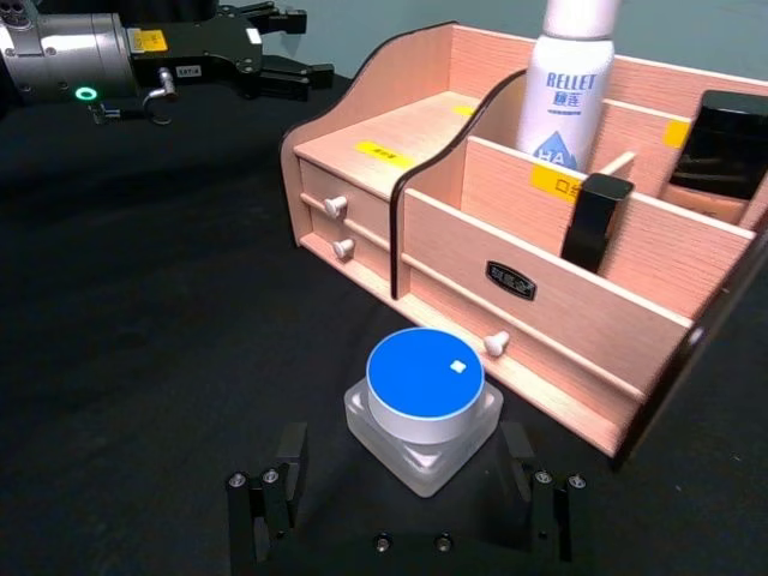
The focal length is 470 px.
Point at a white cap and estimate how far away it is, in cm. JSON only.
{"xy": [571, 18], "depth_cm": 23.0}
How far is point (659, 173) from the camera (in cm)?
27.7
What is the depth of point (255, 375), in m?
0.287
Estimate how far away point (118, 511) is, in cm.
22.6
